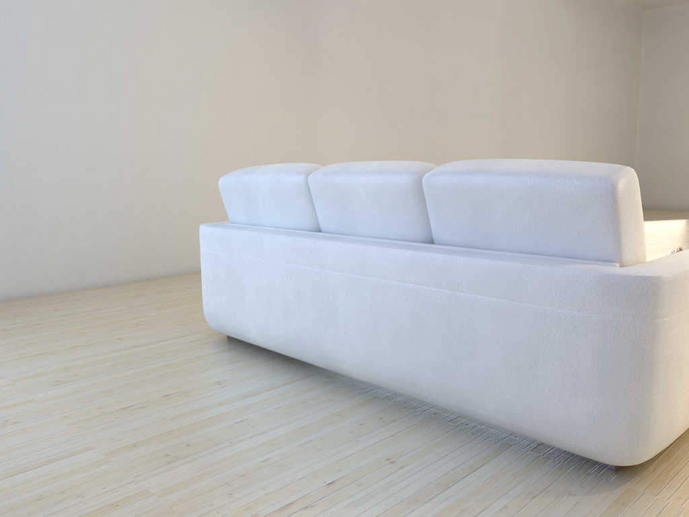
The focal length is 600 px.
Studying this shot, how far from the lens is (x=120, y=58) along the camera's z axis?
14.1ft

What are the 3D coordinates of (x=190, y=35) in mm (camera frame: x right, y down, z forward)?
(-1197, -1737, 4646)

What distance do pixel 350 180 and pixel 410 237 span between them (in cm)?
32

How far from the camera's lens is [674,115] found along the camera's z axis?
10692 millimetres

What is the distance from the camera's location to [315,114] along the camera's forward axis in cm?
561

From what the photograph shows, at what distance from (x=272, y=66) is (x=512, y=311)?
13.5 ft

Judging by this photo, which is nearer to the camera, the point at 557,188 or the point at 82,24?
the point at 557,188

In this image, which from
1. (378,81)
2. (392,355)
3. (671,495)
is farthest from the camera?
(378,81)

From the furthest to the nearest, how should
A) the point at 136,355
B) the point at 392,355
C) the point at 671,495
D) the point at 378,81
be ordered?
the point at 378,81
the point at 136,355
the point at 392,355
the point at 671,495

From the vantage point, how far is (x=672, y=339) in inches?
59.5

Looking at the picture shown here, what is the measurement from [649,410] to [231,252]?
179 centimetres

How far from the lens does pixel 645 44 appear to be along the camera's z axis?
10.9m

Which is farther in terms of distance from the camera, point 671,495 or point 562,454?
point 562,454

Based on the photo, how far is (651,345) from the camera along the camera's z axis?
1475 mm

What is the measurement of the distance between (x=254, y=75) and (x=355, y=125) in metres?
1.28

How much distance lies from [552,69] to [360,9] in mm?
4013

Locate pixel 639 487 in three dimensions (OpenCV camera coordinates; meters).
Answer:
(0.77, 0.60, 1.56)

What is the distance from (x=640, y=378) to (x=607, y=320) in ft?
0.53

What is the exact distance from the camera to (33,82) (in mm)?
3897

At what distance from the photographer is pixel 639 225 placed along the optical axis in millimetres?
1647

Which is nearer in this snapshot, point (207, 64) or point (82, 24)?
point (82, 24)

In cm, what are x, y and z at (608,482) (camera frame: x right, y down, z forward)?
(70, 60, 159)

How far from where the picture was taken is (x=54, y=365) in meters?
2.60
